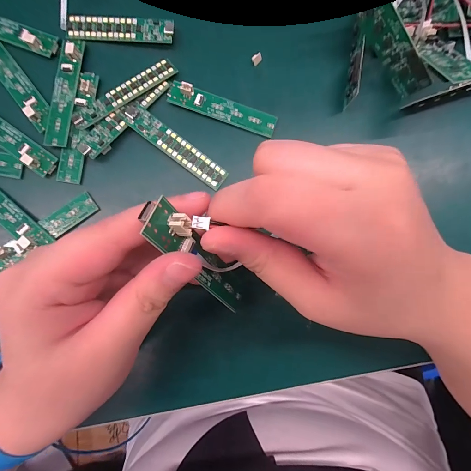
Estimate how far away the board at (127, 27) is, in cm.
20.2
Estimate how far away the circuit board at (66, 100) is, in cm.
19.5
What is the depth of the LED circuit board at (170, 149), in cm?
19.8
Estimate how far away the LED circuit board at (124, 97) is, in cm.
19.9
